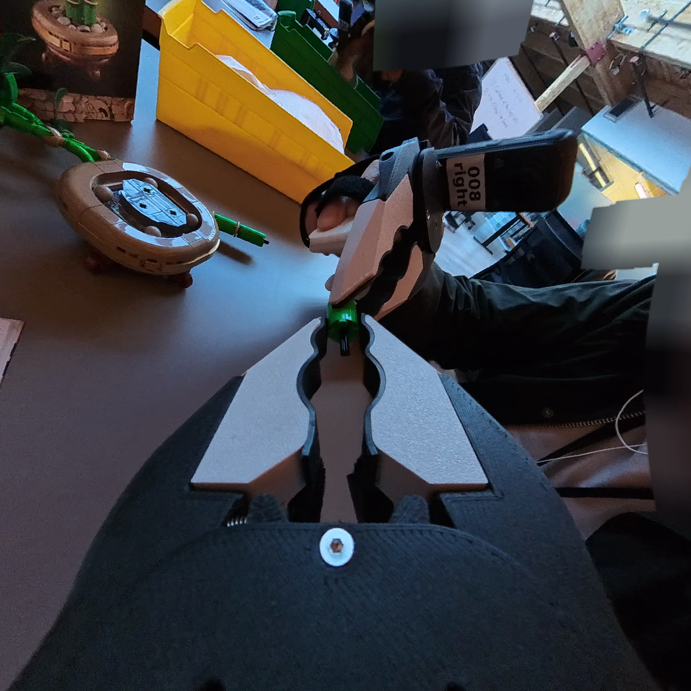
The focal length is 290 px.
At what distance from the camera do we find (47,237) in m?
0.216

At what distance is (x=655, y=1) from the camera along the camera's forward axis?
13.340 ft

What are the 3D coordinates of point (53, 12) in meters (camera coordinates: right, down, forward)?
(-0.226, -0.257, 0.224)

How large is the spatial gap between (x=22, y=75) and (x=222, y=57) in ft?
0.973

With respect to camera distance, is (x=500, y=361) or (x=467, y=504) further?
(x=500, y=361)

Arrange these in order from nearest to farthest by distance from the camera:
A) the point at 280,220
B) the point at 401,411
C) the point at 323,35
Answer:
the point at 401,411
the point at 280,220
the point at 323,35

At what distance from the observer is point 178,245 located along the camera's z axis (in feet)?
0.710

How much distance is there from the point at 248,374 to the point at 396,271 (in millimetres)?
127

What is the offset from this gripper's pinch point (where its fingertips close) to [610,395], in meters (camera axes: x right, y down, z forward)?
(0.288, 0.069, 0.161)

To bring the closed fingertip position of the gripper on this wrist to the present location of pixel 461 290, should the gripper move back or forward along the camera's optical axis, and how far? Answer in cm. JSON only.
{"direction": "forward", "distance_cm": 26.0}

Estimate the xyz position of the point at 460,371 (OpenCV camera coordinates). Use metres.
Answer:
(0.193, 0.044, 0.485)

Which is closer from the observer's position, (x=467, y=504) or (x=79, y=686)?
(x=79, y=686)

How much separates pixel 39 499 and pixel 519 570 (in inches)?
8.45

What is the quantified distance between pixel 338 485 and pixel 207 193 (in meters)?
0.362

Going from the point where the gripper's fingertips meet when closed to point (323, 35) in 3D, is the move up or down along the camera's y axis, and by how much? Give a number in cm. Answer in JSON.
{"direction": "up", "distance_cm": 87.4}

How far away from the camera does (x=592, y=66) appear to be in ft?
15.670

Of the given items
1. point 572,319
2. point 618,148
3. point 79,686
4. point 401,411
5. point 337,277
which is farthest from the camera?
point 618,148

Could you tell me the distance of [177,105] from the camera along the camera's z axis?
354 mm

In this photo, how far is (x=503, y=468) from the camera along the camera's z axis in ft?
0.219

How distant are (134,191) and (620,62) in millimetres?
7782

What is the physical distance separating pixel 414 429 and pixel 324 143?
441 millimetres

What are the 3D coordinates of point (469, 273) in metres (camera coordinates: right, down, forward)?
(1.542, -0.900, 3.615)

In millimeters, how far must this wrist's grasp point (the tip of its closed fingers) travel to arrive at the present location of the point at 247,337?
156

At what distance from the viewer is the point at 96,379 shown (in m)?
0.189

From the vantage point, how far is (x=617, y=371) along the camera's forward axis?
1.040 feet

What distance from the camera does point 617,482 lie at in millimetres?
295

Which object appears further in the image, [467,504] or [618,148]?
[618,148]
